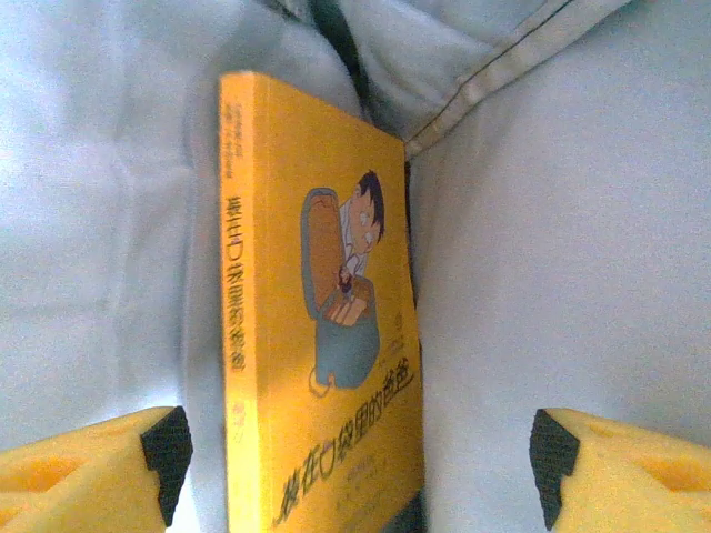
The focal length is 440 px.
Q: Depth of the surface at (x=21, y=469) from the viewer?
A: 6.8 cm
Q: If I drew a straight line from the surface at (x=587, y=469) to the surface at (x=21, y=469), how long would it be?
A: 9.1 cm
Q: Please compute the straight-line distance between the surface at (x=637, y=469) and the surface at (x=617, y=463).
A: 0.3 cm
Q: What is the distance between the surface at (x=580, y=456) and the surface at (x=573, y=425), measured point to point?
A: 0.6 cm
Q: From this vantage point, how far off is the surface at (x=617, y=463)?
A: 6.7 cm
